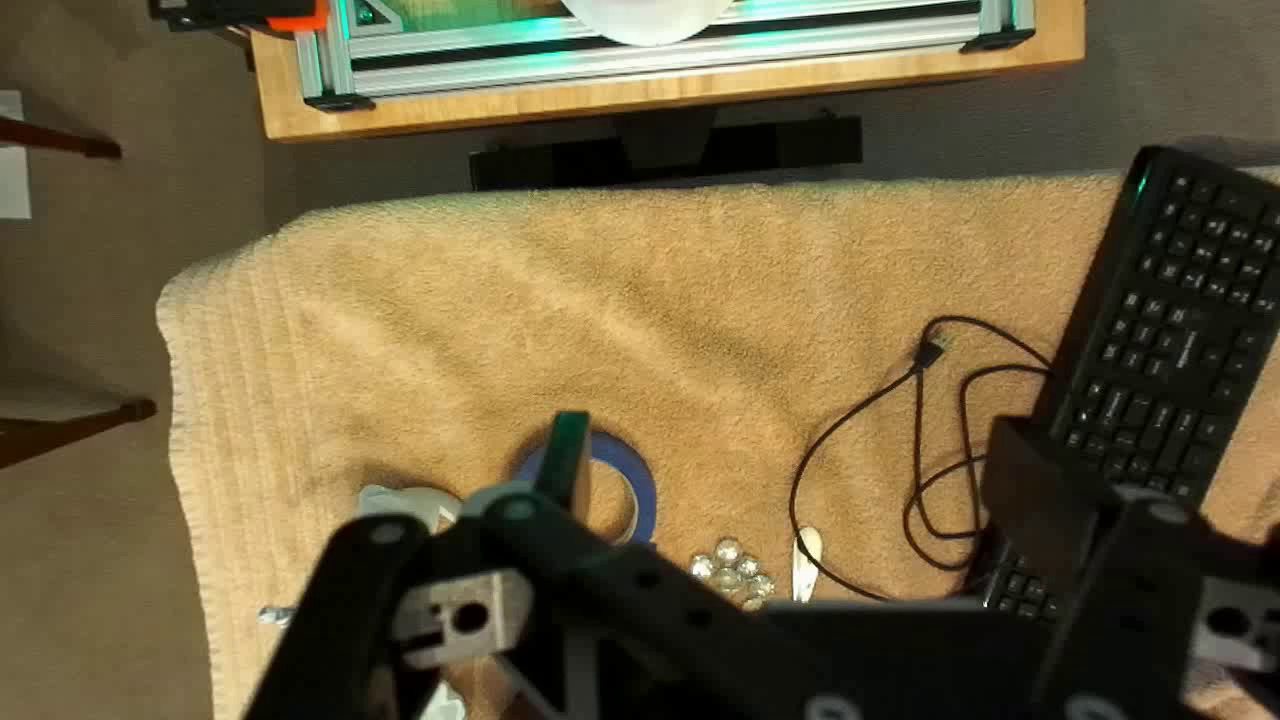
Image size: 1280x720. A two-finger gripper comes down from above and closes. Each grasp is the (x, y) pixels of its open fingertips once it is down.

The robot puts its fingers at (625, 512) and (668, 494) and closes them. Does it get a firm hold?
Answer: Yes

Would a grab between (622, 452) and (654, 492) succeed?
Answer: No

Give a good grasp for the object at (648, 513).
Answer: [[615, 482], [661, 462]]

